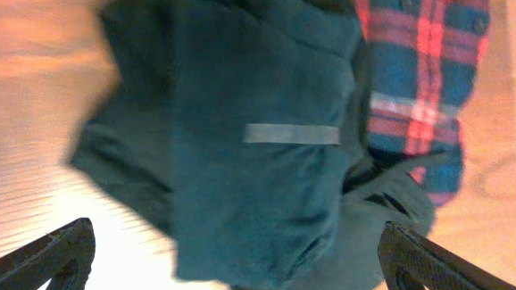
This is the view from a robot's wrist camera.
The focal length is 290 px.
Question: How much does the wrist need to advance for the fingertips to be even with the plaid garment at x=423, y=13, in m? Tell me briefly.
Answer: That'd be 0.222 meters.

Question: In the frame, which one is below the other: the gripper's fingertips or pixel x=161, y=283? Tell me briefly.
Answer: In the frame, pixel x=161, y=283 is below the gripper's fingertips.

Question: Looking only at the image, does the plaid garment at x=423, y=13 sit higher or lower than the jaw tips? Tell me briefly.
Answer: In the image, the plaid garment at x=423, y=13 appears higher than the jaw tips.

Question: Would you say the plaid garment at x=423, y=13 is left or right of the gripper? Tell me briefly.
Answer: My answer: right.

